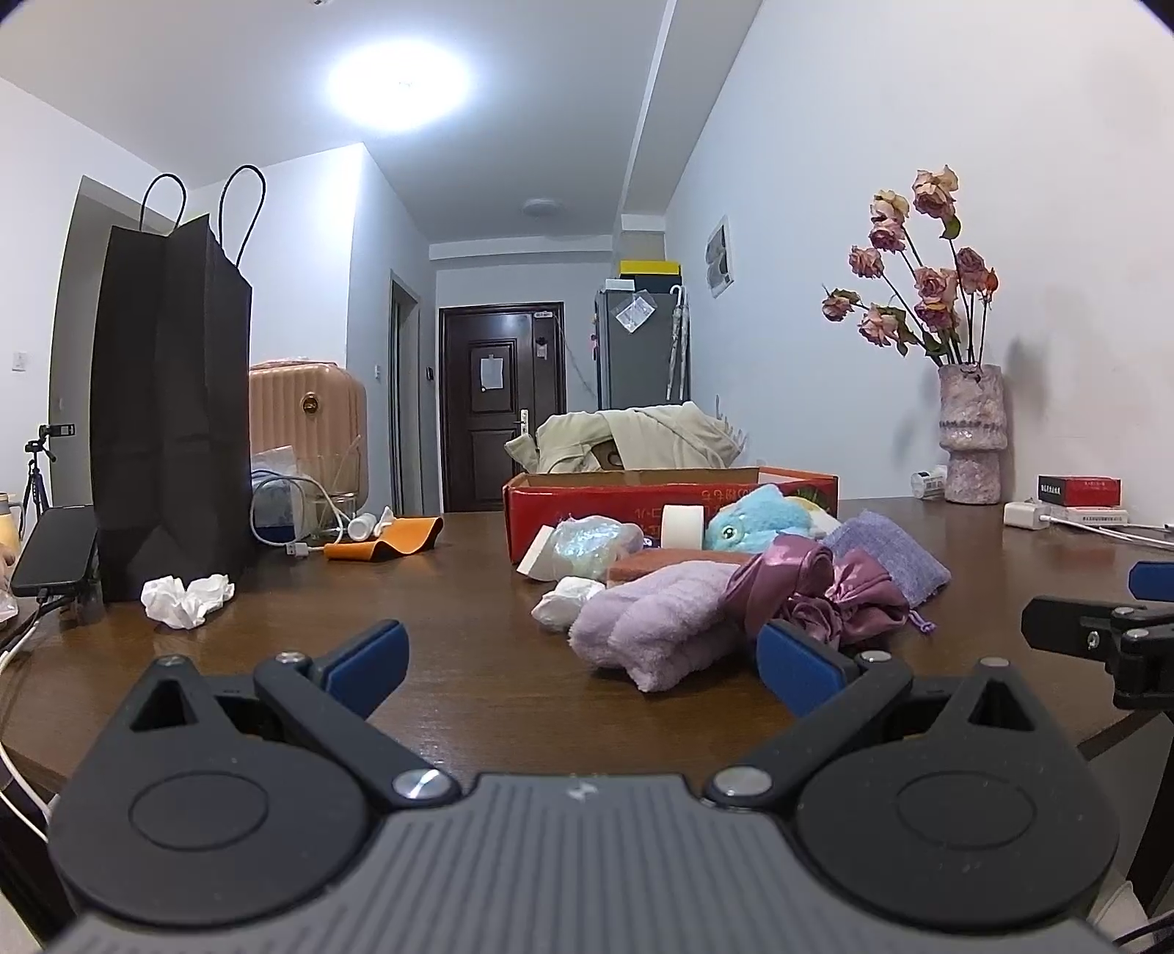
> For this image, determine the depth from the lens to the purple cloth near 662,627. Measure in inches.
~9.1 in
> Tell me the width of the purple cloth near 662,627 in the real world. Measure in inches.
~2.7 in
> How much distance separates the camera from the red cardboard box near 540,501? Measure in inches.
~19.4 in
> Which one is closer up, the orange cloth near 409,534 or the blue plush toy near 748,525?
the blue plush toy
